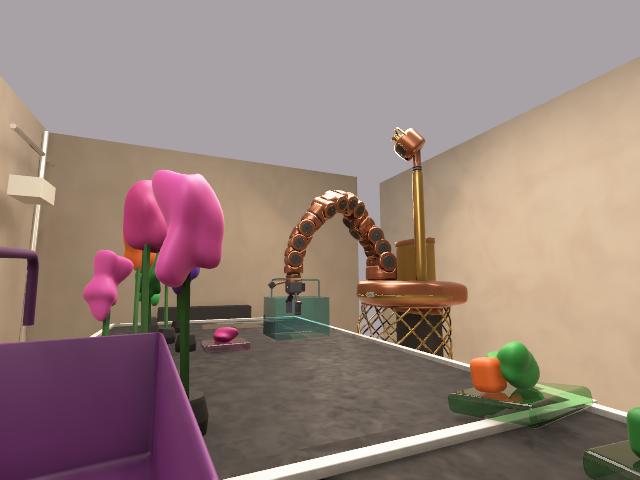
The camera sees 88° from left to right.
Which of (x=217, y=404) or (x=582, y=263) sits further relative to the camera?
(x=582, y=263)

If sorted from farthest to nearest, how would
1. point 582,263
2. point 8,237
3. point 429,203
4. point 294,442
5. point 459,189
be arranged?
point 429,203 > point 459,189 > point 8,237 > point 582,263 > point 294,442

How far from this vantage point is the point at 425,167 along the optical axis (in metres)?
3.904

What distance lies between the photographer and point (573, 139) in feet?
8.000

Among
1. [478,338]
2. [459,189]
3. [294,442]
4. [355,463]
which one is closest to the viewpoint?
[355,463]

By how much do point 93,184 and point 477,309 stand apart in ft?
12.906

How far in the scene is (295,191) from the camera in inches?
162.21

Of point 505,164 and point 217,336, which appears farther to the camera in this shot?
point 505,164

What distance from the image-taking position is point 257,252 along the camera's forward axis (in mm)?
3838

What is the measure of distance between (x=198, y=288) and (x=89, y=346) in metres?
3.316

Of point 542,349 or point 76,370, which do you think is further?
point 542,349

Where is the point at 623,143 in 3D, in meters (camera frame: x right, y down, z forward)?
(1.989, -0.632, 2.160)

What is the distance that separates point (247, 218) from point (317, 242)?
3.011 ft

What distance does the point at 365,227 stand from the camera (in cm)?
160.9

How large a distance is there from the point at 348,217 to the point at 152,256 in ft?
2.818

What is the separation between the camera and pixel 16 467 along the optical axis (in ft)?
1.204

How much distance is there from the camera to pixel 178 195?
17.75 inches

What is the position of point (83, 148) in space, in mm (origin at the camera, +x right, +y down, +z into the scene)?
(-2343, -907, 3266)

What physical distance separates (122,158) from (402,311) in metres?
3.211

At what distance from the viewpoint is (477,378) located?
605 mm

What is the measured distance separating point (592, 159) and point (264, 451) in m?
2.851

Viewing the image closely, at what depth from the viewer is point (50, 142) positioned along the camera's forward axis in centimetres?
316.3

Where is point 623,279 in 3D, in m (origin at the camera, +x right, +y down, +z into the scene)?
(1.956, 0.255, 2.124)
